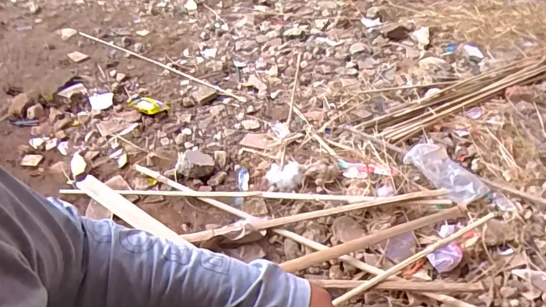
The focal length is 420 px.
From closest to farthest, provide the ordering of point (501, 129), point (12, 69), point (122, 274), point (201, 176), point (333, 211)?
point (122, 274)
point (333, 211)
point (201, 176)
point (501, 129)
point (12, 69)

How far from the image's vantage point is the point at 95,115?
133.6 centimetres

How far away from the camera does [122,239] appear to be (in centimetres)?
42.2

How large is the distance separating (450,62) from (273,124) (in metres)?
0.814

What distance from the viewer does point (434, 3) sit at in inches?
83.07

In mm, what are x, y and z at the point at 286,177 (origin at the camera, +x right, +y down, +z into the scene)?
(35, 63, 1098)

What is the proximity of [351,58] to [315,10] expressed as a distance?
45.7cm

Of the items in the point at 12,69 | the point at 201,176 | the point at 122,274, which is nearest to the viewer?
the point at 122,274

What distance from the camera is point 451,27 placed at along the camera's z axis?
73.52 inches

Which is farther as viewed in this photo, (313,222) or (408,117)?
(408,117)

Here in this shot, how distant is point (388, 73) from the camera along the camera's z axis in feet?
5.138

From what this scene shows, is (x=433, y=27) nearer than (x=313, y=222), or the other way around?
(x=313, y=222)

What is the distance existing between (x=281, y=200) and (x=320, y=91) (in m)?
0.509

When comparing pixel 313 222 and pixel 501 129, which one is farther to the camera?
pixel 501 129

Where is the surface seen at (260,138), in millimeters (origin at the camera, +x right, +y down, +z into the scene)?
(-36, -43, 1247)

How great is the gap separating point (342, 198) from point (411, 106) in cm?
49.1

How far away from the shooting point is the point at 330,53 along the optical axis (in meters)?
1.625

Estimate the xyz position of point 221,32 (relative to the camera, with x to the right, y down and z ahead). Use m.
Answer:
(-0.214, -0.506, 1.747)

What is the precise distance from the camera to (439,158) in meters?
1.120

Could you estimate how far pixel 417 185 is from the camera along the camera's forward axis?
3.562 ft

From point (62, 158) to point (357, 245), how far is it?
0.851 metres

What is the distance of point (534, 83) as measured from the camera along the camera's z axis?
59.15 inches

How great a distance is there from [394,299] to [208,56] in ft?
3.681
